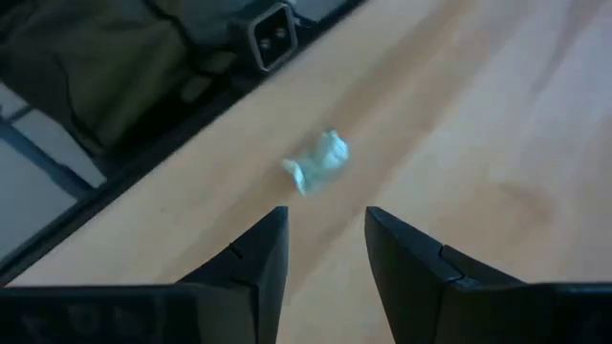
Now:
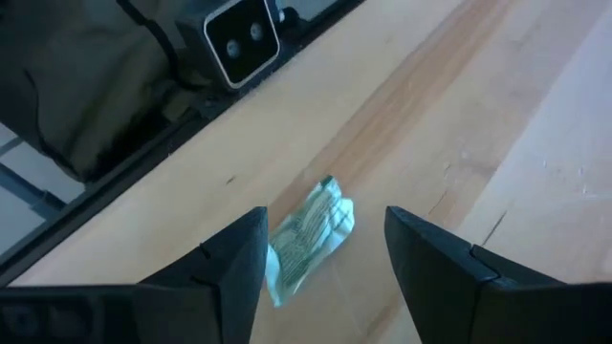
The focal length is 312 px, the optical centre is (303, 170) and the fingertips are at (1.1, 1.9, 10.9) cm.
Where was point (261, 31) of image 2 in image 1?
[285, 31]
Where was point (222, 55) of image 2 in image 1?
[260, 48]
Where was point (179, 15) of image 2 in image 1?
[230, 21]
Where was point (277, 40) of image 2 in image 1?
[294, 38]
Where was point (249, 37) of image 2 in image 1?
[275, 36]
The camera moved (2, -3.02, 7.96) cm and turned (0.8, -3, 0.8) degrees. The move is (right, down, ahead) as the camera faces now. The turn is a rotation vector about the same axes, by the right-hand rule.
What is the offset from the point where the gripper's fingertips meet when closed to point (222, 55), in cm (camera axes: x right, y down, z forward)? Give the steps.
Match in image 1: (260, 48)
Lens distortion: small
Corrected for the turn = (260, 48) rotated by (-0.8, 3, -0.8) degrees = (275, 54)
Disparity in x = 275 - 222 = 53 px
Pixels from centre = 275 - 303 = -28 px
Depth = (focal length * move right - pixels from centre * move ahead) / disparity = (312 * 2 - (-28) * 7.96) / 53 = (624 - (-222.88)) / 53 = 846.88 / 53 = 16.0 cm
Right of the camera = (x - centre x) * depth / focal length = (222 - 303) * 16.0 / 312 = -4.2 cm
Down from the camera = (y - centre y) * depth / focal length = (55 - 170) * 16.0 / 312 = -5.9 cm
Offset = (right, down, depth) - fingertips = (-4.2, -5.9, 16.0) - (1.1, 1.9, 10.9) = (-5.3, -7.8, 5.1) cm
Between the fingers? no
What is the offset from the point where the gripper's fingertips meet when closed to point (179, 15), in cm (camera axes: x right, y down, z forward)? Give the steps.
Match in image 1: (230, 21)
Lens distortion: small
Corrected for the turn = (230, 21) rotated by (-0.8, 3, -0.8) degrees = (245, 29)
Disparity in x = 245 - 179 = 66 px
Pixels from centre = 245 - 303 = -58 px
Depth = (focal length * move right - pixels from centre * move ahead) / disparity = (312 * 2 - (-58) * 7.96) / 66 = (624 - (-461.68)) / 66 = 1085.68 / 66 = 16.4 cm
Right of the camera ≈ -6.7 cm
Down from the camera ≈ -8.2 cm
Offset = (right, down, depth) - fingertips = (-6.7, -8.2, 16.4) - (1.1, 1.9, 10.9) = (-7.8, -10.1, 5.5) cm
Between the fingers? no
